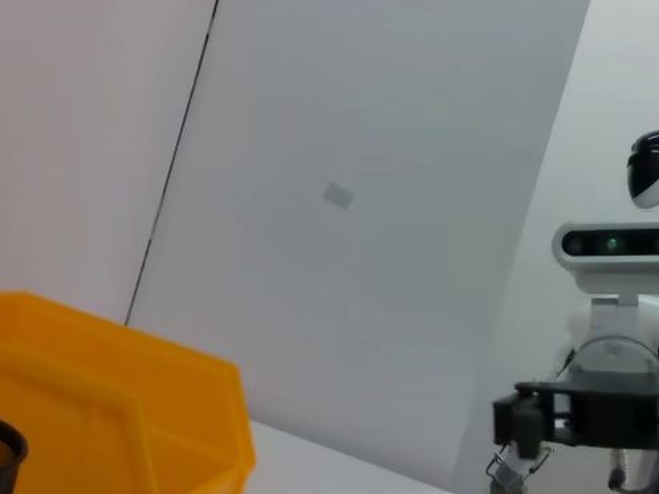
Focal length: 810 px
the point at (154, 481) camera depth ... 45 cm
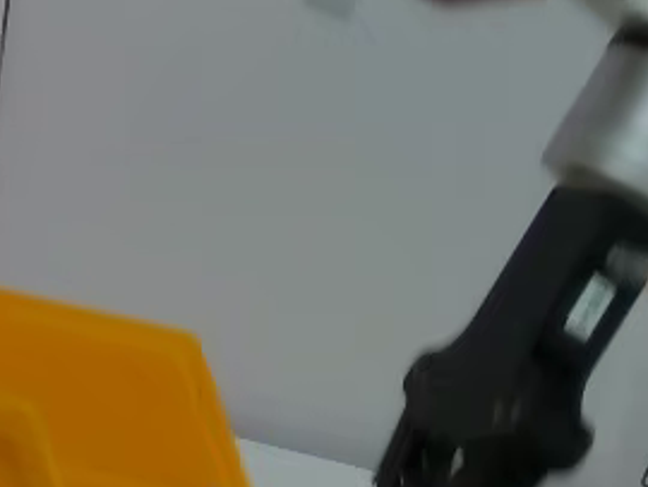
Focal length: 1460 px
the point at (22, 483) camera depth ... 42 cm
